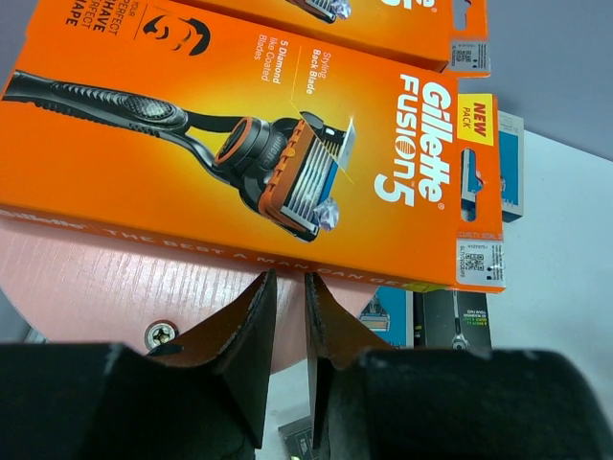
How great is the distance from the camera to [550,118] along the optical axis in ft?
2.15

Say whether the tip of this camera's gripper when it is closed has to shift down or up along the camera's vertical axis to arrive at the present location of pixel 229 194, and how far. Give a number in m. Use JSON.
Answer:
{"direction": "up", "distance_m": 0.031}

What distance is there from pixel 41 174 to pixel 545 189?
0.75 meters

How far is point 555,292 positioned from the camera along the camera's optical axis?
23.78 inches

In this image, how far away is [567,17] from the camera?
49.2 centimetres

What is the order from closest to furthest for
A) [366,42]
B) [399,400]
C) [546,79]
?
1. [399,400]
2. [366,42]
3. [546,79]

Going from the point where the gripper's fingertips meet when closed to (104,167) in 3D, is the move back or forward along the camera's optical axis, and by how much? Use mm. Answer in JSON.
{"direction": "back", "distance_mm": 23}

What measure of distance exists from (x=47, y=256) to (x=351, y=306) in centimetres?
11.8

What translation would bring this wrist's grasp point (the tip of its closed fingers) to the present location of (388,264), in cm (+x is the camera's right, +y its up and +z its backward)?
(3.5, 0.6, 1.3)

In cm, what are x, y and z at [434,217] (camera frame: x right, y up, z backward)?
(5.0, 0.7, -14.6)

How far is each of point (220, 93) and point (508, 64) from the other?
597 millimetres

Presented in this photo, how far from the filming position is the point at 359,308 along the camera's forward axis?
0.16 metres

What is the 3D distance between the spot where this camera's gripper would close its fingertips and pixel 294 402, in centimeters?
38.3

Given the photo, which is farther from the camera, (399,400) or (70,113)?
(70,113)

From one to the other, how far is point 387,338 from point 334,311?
424 mm

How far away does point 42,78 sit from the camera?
0.13 m

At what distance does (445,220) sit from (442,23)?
0.338ft

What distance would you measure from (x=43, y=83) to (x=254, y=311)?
11.1cm

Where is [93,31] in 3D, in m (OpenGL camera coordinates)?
(-0.080, 0.077, -0.141)

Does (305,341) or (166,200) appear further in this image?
(305,341)

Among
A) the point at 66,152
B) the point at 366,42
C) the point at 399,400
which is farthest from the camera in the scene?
the point at 366,42

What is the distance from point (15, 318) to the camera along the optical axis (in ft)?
1.41

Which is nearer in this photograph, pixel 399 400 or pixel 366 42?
pixel 399 400

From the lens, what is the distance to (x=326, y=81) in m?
0.16

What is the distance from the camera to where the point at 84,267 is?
0.460 feet

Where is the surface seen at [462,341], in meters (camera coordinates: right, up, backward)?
(0.207, -0.141, -0.491)

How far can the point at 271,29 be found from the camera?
0.16m
